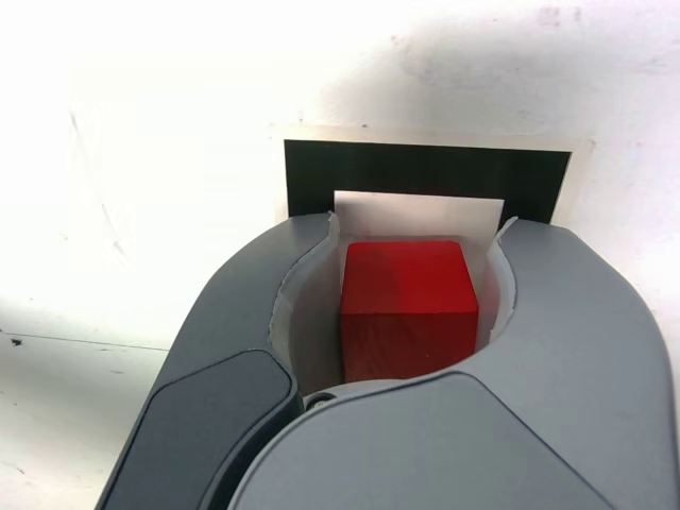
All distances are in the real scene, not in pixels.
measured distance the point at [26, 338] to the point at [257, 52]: 7.8 inches
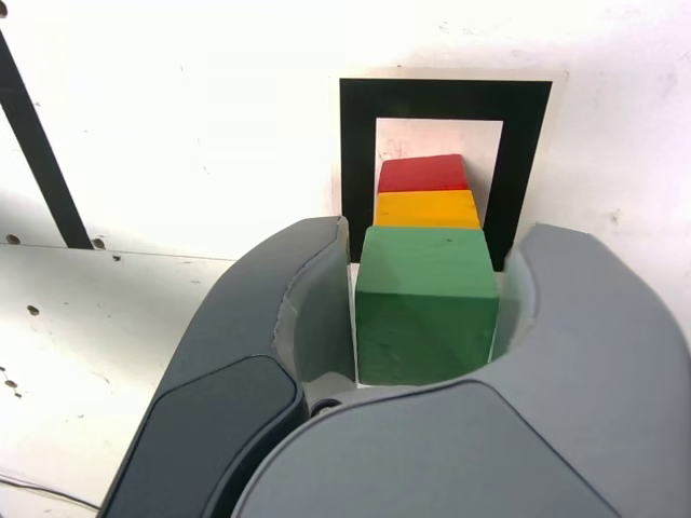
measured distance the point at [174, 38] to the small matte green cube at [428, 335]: 7.2 inches
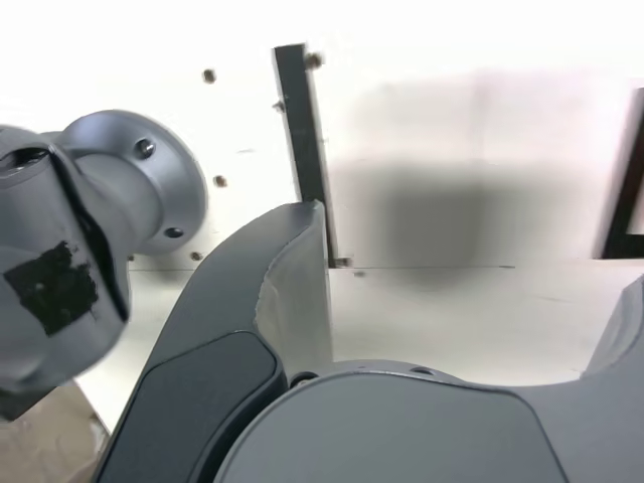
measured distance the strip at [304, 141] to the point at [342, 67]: 1.9 inches
